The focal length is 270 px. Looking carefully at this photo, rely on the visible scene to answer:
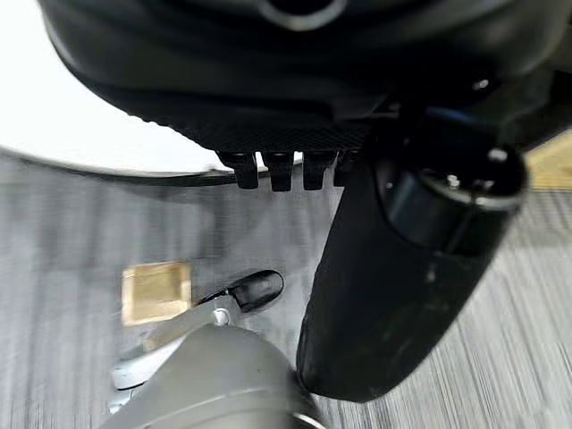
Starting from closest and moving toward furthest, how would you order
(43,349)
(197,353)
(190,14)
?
(190,14) → (197,353) → (43,349)

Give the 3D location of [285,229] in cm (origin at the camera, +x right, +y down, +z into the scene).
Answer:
(-3.4, 0.7, 68.2)

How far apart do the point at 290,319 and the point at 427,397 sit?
1.185 ft

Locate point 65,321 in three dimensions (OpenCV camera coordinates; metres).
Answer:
(-0.474, 0.191, 0.548)

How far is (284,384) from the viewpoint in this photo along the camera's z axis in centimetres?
12.7

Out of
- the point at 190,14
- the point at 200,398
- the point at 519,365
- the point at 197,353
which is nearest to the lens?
the point at 190,14

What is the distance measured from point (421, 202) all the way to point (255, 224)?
63.5cm

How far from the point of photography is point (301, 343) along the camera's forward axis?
0.086 meters

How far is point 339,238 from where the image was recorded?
0.062 metres

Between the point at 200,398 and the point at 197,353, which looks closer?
the point at 200,398

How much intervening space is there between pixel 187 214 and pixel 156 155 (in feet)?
1.247

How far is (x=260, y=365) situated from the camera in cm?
13.8

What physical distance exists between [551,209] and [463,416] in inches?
30.36

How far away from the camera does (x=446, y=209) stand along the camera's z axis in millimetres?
46

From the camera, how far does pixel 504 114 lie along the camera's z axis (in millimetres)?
50

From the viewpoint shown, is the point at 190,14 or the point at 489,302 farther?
the point at 489,302

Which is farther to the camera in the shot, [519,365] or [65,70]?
[519,365]

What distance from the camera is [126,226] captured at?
0.619 metres

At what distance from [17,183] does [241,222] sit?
0.506 meters

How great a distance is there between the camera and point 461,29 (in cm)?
4.2

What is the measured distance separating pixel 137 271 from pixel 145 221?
0.380ft

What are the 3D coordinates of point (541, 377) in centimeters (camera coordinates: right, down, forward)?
(62.5, 38.9, 69.4)

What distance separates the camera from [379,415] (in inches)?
23.23
